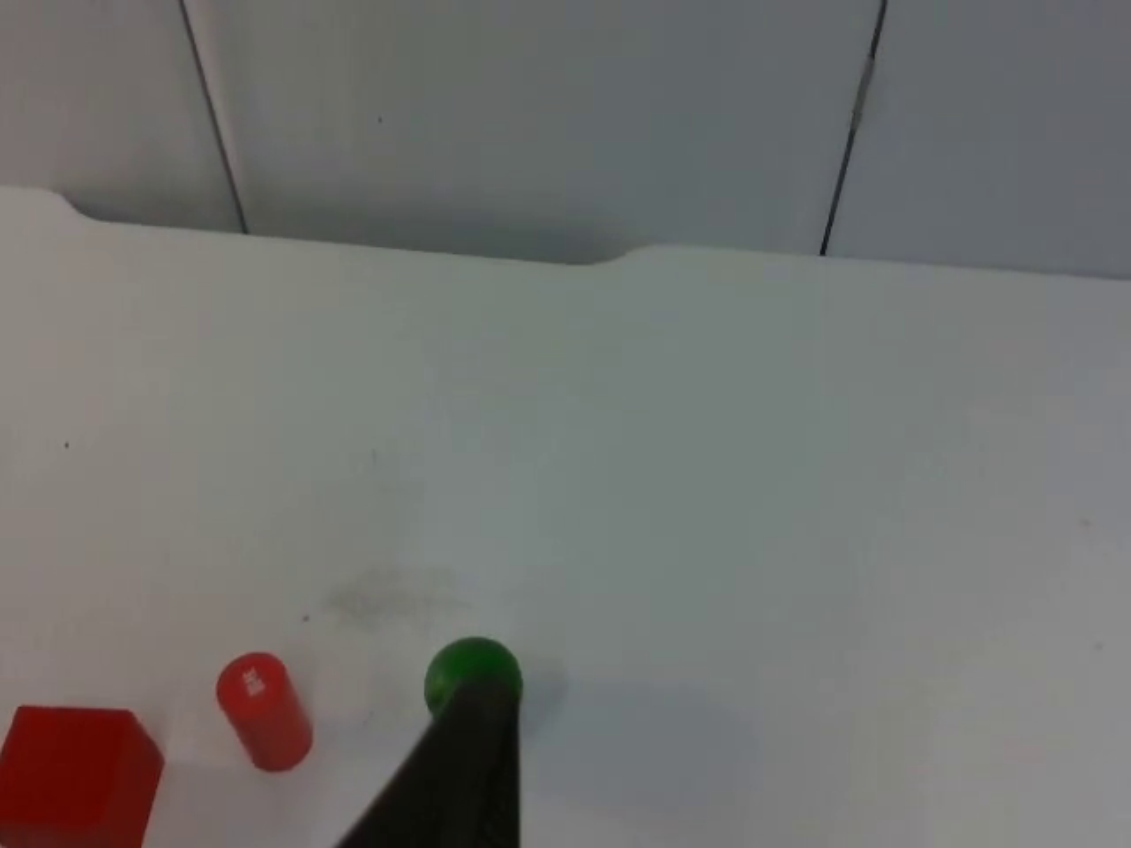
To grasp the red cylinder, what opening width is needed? 2.8 centimeters
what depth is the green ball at 48.3 centimeters
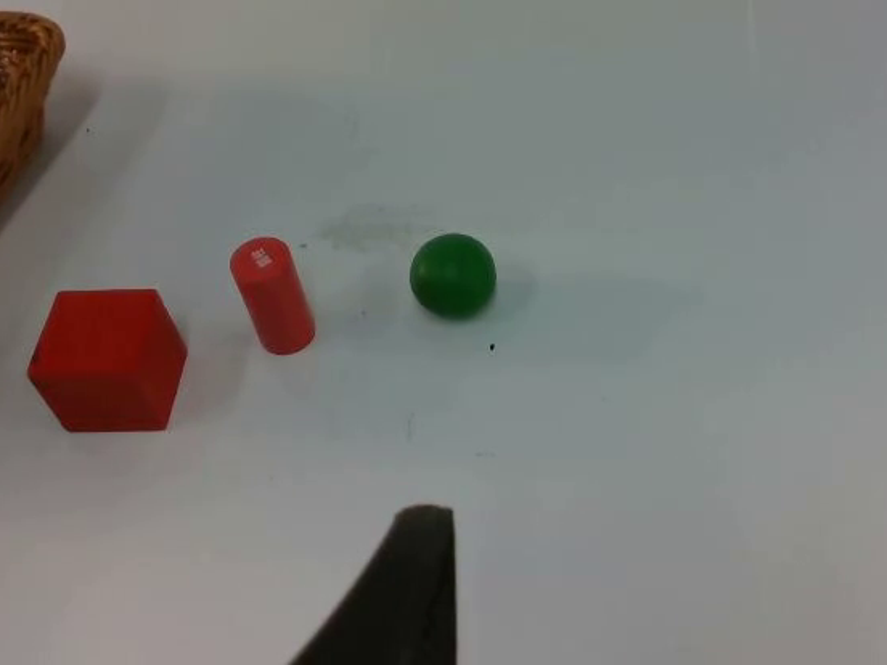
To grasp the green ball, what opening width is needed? 4.4 centimeters
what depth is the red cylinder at 46.5 centimeters
